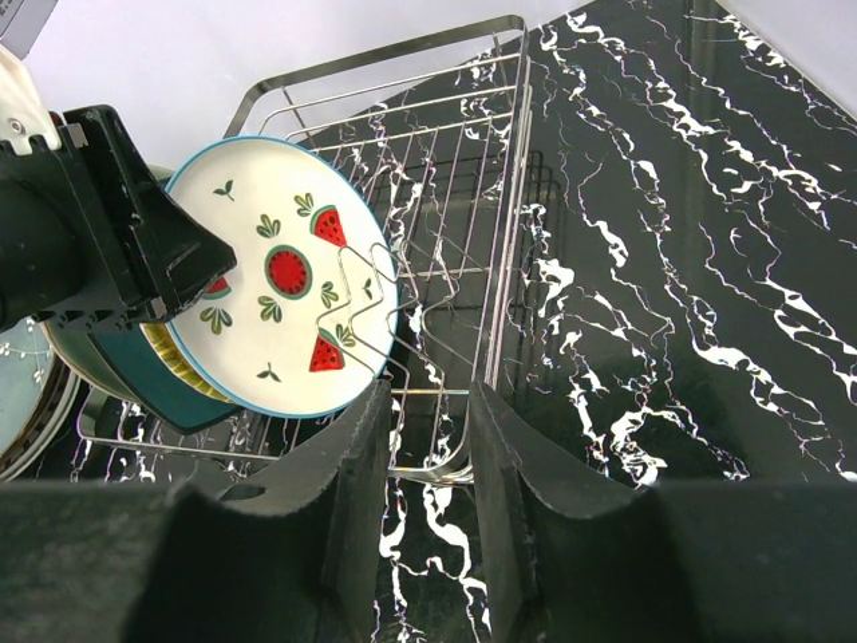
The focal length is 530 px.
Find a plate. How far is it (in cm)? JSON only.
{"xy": [289, 335], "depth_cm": 37.9}
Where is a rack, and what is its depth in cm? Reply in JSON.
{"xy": [435, 161], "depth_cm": 56.4}
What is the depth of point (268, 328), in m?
0.366
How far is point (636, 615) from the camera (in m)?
0.038
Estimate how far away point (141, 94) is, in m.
0.599
